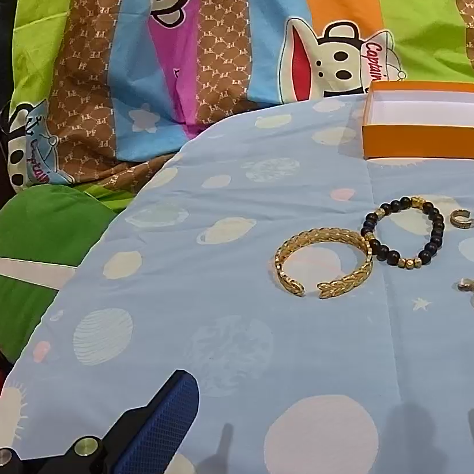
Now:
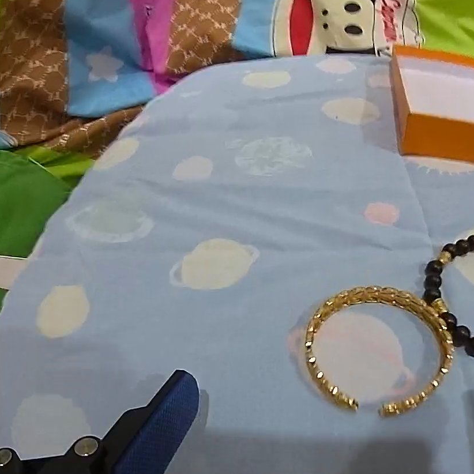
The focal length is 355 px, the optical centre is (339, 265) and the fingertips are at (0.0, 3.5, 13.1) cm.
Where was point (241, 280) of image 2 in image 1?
[242, 236]
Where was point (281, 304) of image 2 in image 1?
[265, 246]
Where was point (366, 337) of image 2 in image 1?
[319, 259]
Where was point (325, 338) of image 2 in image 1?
[291, 261]
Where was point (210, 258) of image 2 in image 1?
[225, 227]
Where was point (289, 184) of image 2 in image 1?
[281, 184]
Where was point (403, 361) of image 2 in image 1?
[341, 270]
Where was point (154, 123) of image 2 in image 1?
[188, 157]
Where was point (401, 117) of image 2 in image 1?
[363, 131]
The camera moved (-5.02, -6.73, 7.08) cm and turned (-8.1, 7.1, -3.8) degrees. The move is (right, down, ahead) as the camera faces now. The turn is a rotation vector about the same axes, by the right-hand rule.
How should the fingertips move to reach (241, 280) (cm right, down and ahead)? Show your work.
Match in image 1: (242, 236)
Lens distortion: small
Without the rotation = (242, 236) rotated by (8.1, -7.1, 3.8) degrees = (194, 174)
Shift in y = 174 - 280 = -106 px
Pixels from centre = 174 - 265 = -91 px
Depth = (focal length * move down - pixels from centre * move ahead) / shift = (355 * (-6.73) - (-91) * 7.08) / (-106) = (-2389.15 - (-644.28)) / (-106) = -1744.87 / (-106) = 16.5 cm
Right of the camera = (x - centre x) * depth / focal length = (241 - 339) * 16.5 / 355 = -4.6 cm
Down from the camera = (y - centre y) * depth / focal length = (280 - 265) * 16.5 / 355 = 0.7 cm
Offset = (right, down, depth) - fingertips = (-4.6, 0.7, 16.5) - (0.0, 3.5, 13.1) = (-4.6, -2.8, 3.4) cm
Between the fingers? no
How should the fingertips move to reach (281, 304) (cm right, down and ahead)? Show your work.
Match in image 1: (265, 246)
Lens distortion: small
Without the rotation = (265, 246) rotated by (8.1, -7.1, 3.8) degrees = (219, 187)
Shift in y = 187 - 304 = -117 px
Pixels from centre = 187 - 265 = -78 px
Depth = (focal length * move down - pixels from centre * move ahead) / shift = (355 * (-6.73) - (-78) * 7.08) / (-117) = (-2389.15 - (-552.24)) / (-117) = -1836.91 / (-117) = 15.7 cm
Right of the camera = (x - centre x) * depth / focal length = (281 - 339) * 15.7 / 355 = -2.6 cm
Down from the camera = (y - centre y) * depth / focal length = (304 - 265) * 15.7 / 355 = 1.7 cm
Offset = (right, down, depth) - fingertips = (-2.6, 1.7, 15.7) - (0.0, 3.5, 13.1) = (-2.6, -1.8, 2.6) cm
Between the fingers? no
